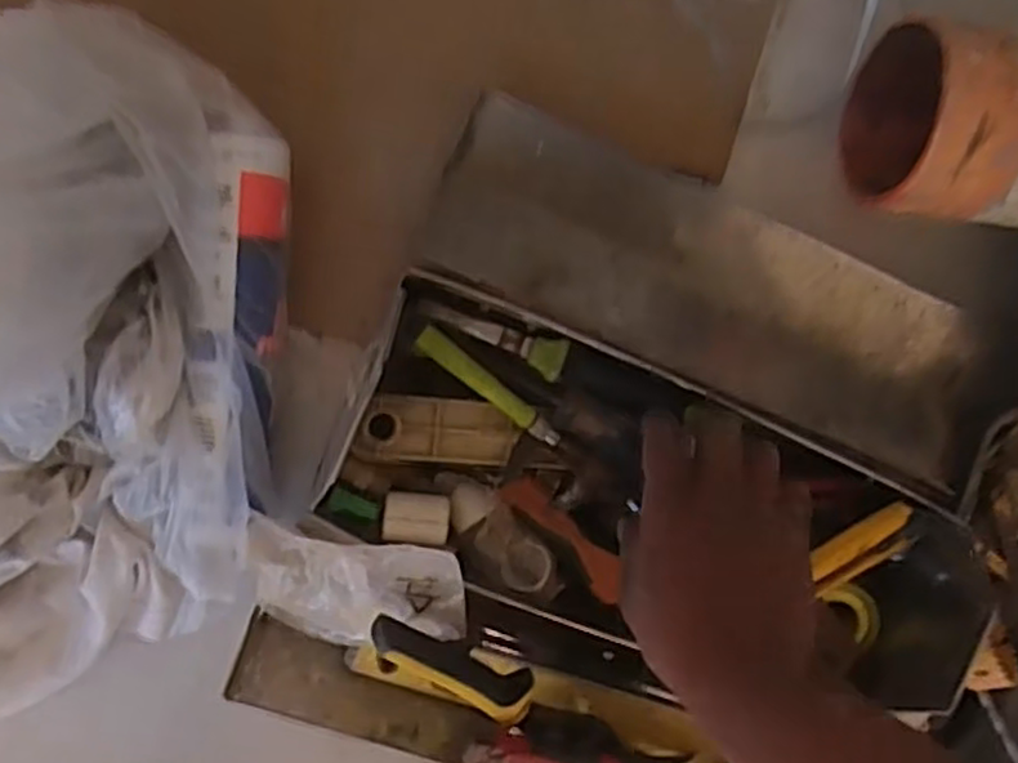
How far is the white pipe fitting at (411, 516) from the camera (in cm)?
48.9
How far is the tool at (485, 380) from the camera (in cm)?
49.1
